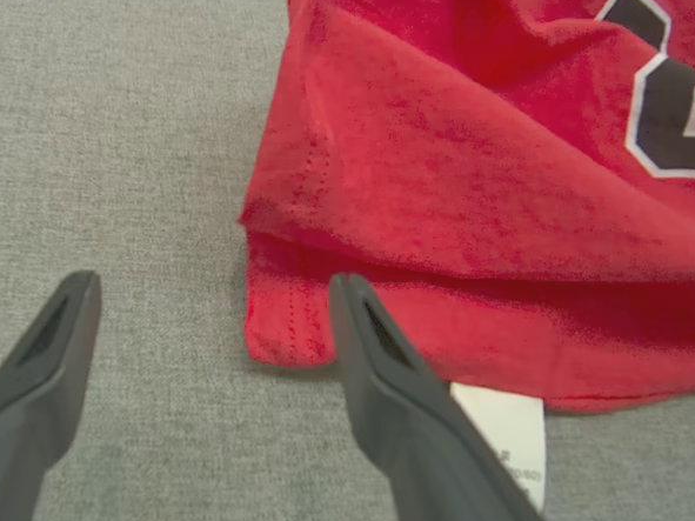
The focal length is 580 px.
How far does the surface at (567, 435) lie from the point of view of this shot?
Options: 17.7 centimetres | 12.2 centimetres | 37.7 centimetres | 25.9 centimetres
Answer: 17.7 centimetres
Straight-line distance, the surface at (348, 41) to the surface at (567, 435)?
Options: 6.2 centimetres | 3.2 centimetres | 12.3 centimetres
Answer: 12.3 centimetres
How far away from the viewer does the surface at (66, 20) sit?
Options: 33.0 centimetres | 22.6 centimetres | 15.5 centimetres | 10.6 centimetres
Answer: 22.6 centimetres
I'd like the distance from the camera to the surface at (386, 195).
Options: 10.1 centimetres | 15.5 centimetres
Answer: 15.5 centimetres
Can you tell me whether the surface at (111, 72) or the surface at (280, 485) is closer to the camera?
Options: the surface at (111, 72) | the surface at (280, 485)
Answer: the surface at (280, 485)
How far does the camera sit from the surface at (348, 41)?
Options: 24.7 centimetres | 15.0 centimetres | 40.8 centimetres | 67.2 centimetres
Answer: 15.0 centimetres
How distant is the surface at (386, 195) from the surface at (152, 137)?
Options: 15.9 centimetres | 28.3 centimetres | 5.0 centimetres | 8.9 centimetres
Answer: 8.9 centimetres
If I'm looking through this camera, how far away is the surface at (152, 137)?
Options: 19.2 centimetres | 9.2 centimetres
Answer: 19.2 centimetres
